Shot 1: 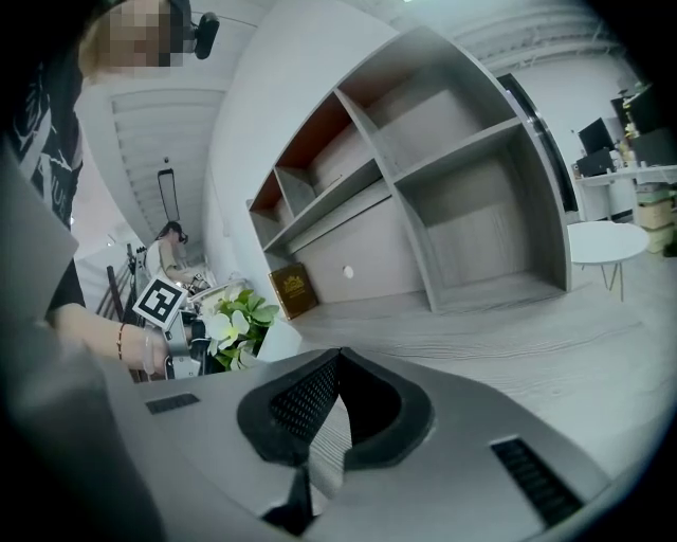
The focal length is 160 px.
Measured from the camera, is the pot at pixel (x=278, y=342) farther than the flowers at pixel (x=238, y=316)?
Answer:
yes
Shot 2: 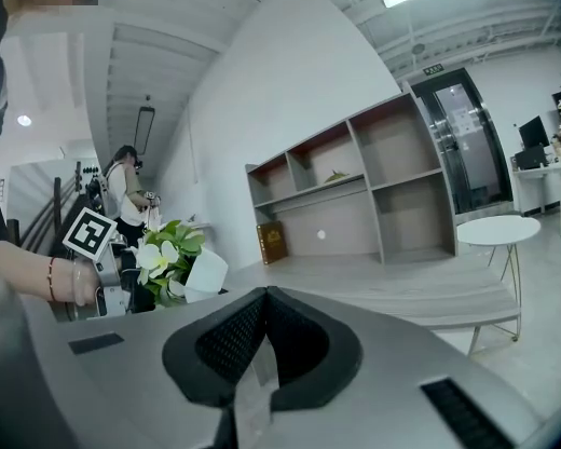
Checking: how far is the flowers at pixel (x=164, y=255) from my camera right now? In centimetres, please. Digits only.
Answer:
17.7
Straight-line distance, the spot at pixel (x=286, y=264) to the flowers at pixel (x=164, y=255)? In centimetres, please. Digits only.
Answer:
69.1
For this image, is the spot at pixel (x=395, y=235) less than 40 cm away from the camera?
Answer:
no
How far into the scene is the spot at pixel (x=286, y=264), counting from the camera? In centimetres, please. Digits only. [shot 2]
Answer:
82.4
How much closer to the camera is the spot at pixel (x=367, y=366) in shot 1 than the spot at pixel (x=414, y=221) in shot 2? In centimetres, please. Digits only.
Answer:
47.2
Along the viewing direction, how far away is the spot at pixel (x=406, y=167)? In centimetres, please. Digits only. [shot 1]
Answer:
34.4
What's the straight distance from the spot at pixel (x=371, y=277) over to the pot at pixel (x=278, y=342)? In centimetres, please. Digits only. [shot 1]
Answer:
37.3
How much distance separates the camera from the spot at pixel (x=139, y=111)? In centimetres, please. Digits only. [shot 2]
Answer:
125.3
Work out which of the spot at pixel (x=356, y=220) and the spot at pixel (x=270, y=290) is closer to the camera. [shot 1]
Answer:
spot at pixel (x=356, y=220)
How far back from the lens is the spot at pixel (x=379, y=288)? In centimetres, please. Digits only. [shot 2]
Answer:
40.6
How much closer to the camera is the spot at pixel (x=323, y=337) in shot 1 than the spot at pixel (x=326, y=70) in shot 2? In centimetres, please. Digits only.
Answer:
21.9
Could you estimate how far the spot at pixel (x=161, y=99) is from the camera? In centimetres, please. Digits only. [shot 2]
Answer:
153.1
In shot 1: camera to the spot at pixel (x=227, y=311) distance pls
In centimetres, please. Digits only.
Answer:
18.4
